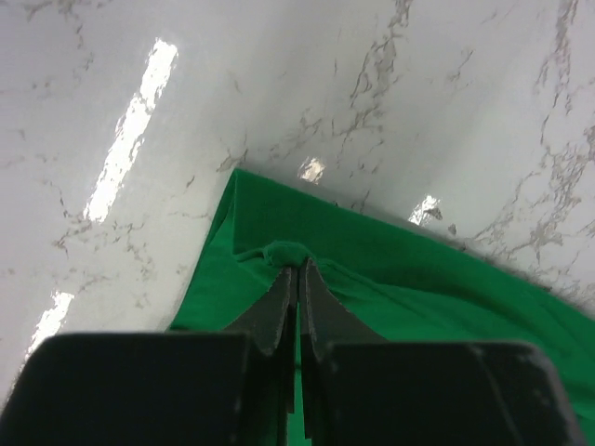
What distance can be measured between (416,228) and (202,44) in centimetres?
16.0

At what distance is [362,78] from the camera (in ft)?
0.61

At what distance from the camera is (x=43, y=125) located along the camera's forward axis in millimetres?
166

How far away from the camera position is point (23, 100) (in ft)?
0.53

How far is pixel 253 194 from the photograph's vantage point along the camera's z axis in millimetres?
196

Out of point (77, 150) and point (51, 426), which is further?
point (77, 150)

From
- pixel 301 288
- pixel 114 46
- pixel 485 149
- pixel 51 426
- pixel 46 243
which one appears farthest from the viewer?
pixel 485 149

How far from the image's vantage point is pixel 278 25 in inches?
6.61

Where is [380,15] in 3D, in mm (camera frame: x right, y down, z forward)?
(38, -101, 175)

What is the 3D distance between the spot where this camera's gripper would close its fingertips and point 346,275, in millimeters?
78

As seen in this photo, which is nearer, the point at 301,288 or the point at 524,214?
the point at 301,288

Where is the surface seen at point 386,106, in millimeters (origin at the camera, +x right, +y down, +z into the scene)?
(45, -63, 194)

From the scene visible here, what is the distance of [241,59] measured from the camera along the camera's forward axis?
0.17 metres

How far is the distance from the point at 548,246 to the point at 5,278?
347mm

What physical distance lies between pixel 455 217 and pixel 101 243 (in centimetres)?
21.2

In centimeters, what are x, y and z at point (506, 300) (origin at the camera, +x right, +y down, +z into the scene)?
(14.6, 5.5, 25.9)

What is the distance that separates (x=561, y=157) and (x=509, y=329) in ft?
0.41

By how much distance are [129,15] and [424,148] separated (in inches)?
6.35

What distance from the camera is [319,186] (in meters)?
0.21

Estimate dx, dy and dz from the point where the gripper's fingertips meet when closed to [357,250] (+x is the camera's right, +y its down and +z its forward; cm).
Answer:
(3.5, -0.3, 7.0)

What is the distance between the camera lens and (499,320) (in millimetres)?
262

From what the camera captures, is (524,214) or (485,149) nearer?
(485,149)

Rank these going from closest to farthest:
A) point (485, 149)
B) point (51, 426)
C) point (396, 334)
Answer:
point (51, 426)
point (485, 149)
point (396, 334)

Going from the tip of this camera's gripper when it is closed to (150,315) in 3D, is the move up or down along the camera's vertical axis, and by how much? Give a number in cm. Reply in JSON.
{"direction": "down", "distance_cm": 3.7}

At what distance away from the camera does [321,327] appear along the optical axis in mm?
82

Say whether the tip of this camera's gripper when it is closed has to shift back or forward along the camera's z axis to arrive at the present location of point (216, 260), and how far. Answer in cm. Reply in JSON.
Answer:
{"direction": "forward", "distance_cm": 6.0}

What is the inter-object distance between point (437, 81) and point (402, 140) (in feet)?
0.12
